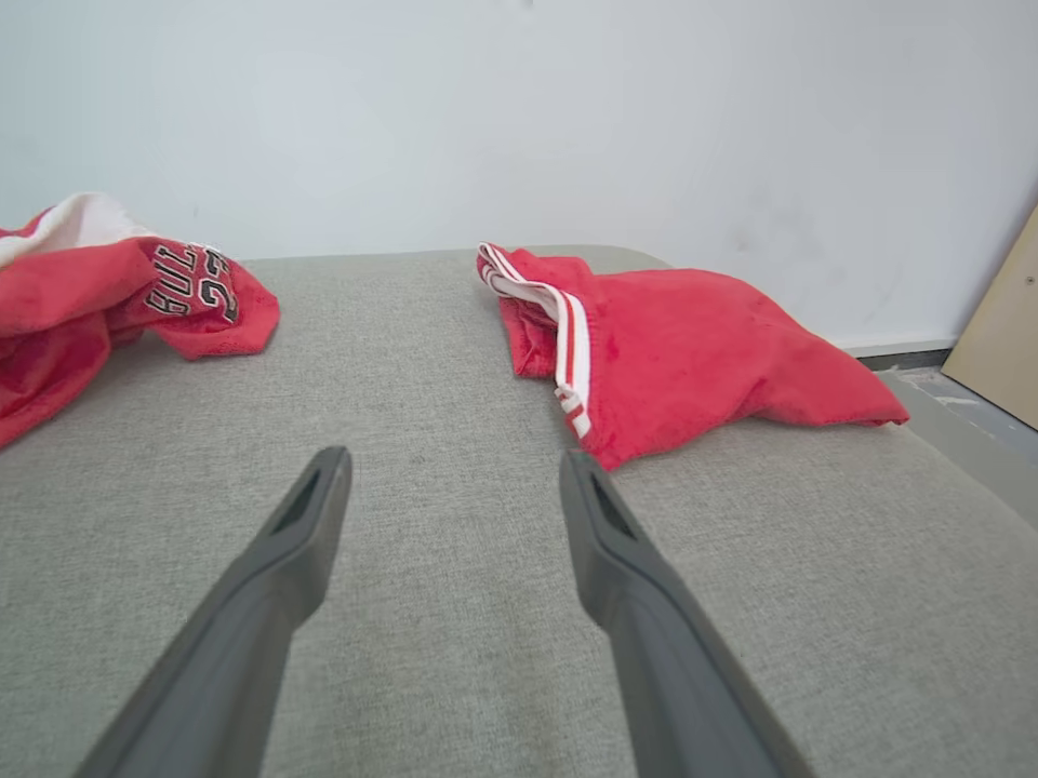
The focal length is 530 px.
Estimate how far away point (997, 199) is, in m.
0.84
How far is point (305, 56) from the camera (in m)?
0.55
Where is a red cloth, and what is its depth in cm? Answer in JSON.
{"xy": [673, 352], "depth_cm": 26.7}
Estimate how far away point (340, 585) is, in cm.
18.7
